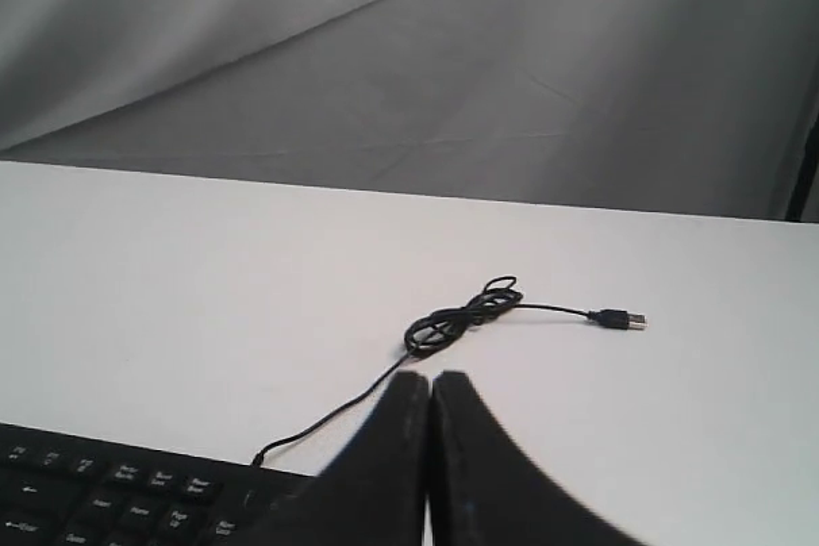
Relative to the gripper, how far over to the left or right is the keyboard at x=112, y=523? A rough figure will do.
About 13 cm left.
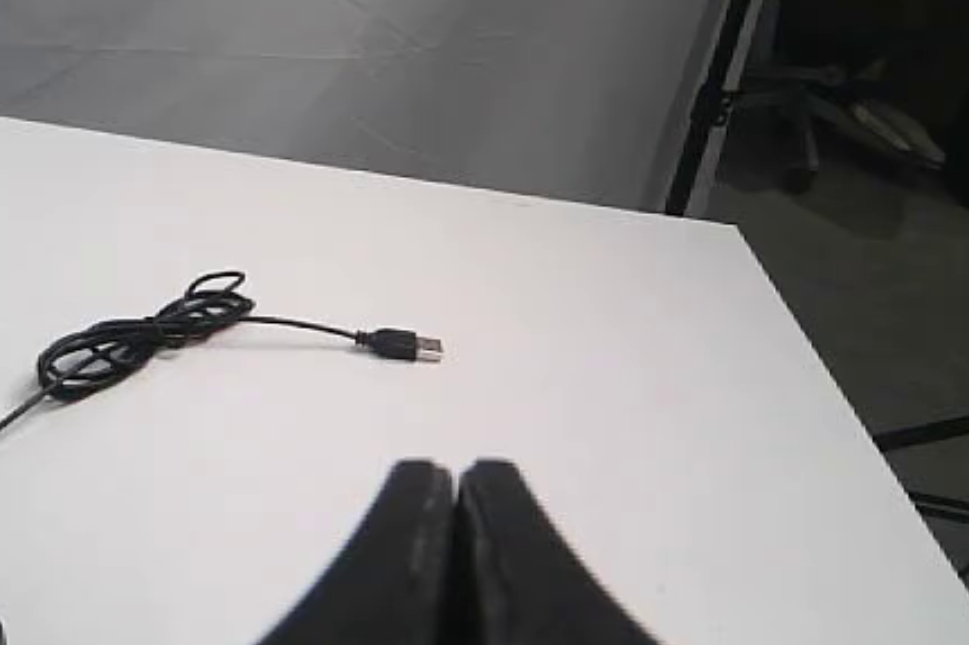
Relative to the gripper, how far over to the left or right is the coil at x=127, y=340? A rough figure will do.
About 12 cm left.
